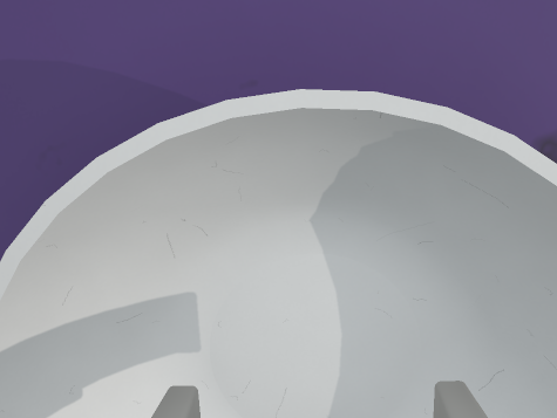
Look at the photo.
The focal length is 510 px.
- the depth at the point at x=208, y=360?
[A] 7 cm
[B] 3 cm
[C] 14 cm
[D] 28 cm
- C
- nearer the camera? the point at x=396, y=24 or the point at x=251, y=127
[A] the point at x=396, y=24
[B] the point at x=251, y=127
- B
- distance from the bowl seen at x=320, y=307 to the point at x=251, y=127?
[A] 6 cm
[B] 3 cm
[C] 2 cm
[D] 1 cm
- A
